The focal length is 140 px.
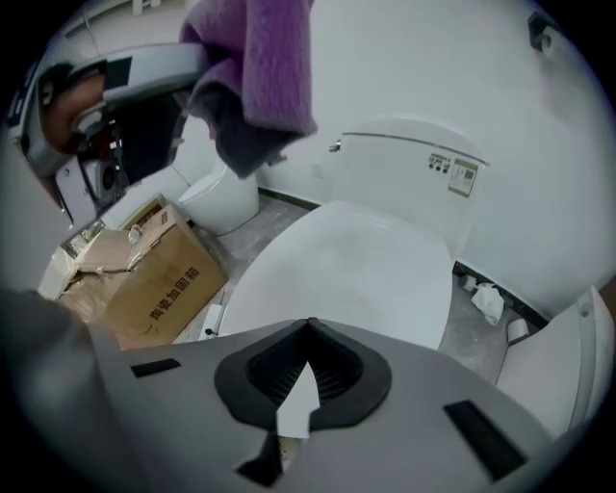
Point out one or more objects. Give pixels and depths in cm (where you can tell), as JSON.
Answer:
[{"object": "tank", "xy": [415, 168], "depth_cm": 26.0}, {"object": "cloth", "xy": [264, 67]}, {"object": "closed lid", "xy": [357, 270]}]

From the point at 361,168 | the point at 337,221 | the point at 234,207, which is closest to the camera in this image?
the point at 337,221

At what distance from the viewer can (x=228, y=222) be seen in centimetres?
106.2

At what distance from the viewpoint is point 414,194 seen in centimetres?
29.0

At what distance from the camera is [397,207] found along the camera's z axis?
332mm

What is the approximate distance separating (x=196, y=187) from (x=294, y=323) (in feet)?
4.072

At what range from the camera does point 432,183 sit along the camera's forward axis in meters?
0.248

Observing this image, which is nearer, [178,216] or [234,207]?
[178,216]

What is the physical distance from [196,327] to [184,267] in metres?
0.335

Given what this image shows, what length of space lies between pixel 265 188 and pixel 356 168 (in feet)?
4.128

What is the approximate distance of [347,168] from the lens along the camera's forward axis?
0.367m

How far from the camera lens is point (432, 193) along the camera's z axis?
10.15 inches

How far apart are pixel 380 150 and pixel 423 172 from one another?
0.364 ft

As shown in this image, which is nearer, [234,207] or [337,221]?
[337,221]

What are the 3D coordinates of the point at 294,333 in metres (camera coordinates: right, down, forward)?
(-0.010, 0.057, 0.089)

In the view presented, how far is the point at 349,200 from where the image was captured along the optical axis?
41.6 centimetres

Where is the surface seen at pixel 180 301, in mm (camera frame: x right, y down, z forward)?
(-642, 268, 557)

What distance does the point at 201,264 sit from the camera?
0.623m
